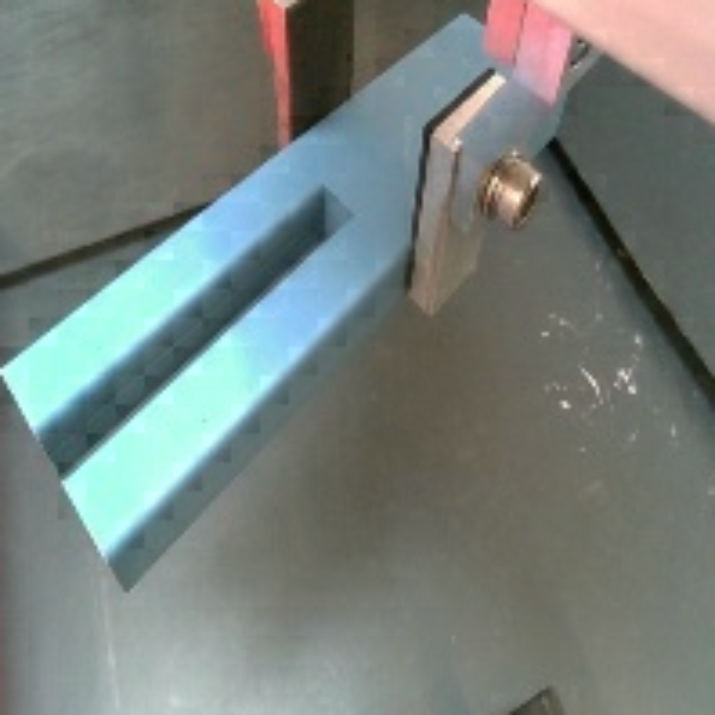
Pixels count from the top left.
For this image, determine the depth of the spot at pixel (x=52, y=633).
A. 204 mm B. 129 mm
A
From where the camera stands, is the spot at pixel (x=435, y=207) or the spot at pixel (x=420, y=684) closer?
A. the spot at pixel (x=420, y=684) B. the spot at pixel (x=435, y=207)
B
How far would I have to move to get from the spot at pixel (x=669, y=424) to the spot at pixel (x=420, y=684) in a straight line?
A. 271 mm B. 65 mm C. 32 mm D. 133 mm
D
